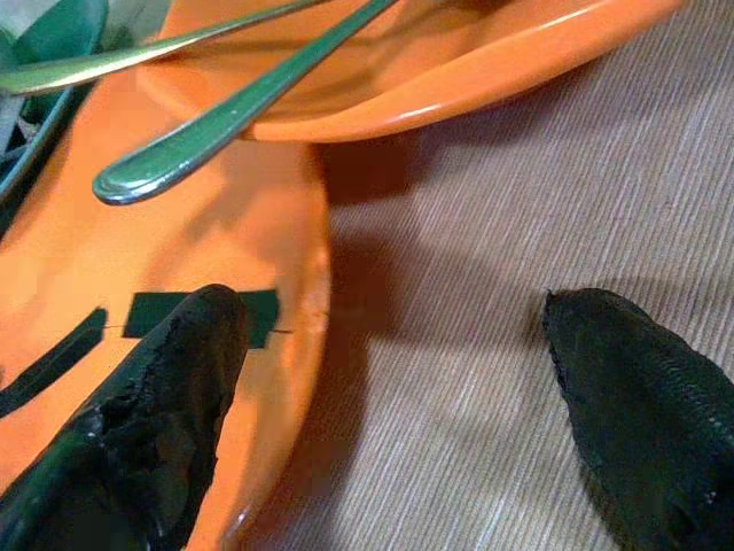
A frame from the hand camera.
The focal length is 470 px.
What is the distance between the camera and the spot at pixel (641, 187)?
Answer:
4.4 inches
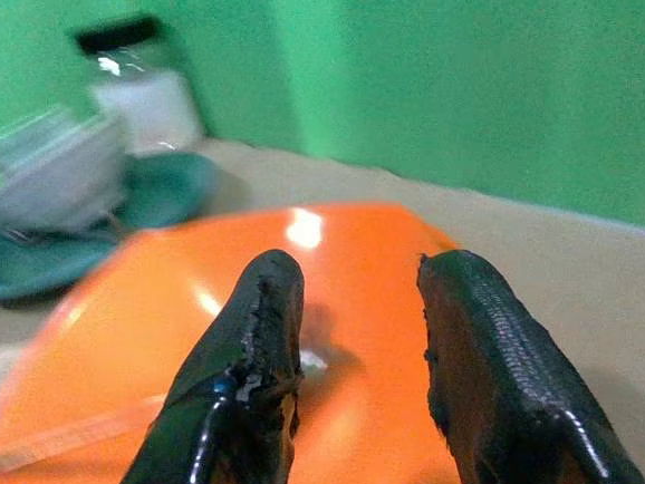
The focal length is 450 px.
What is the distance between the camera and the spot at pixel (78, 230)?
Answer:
15.4 inches
